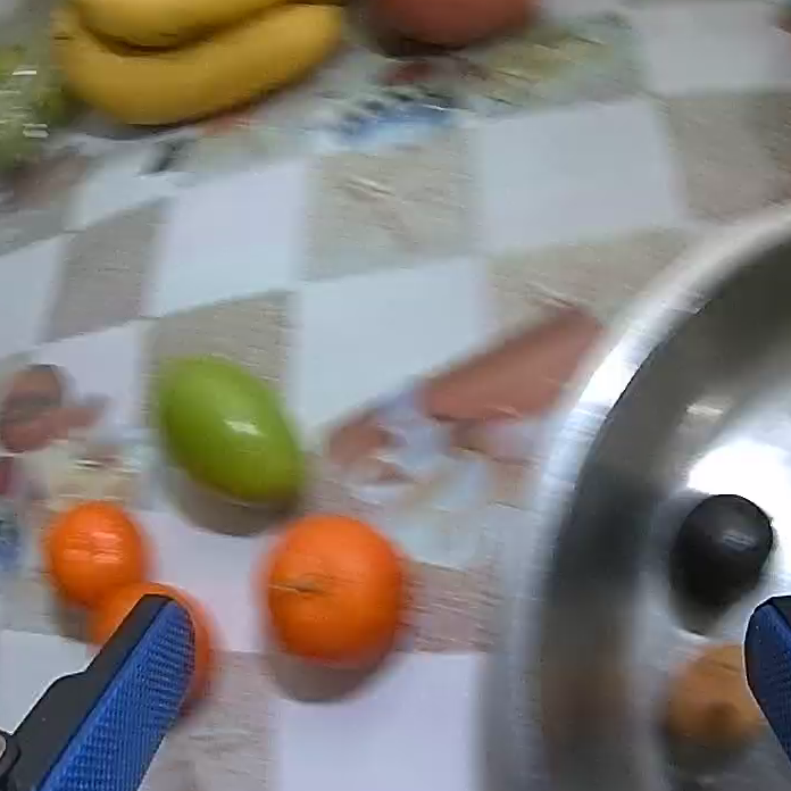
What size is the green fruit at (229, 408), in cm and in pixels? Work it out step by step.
True size ≈ 3.9 cm
Edges: (229, 360), (229, 497)
Size in the image = 497 − 360 = 137 px
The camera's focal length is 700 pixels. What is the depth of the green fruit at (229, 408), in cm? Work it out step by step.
Depth = focal length × true size / size in the image = 700 × 3.9 / 137 = 19.9 cm
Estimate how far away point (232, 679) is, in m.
0.188
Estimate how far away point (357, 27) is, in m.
0.296
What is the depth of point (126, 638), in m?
0.091
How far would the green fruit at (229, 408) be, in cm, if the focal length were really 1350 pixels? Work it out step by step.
Depth = focal length × true size / size in the image = 1350 × 3.9 / 137 = 38.4 cm
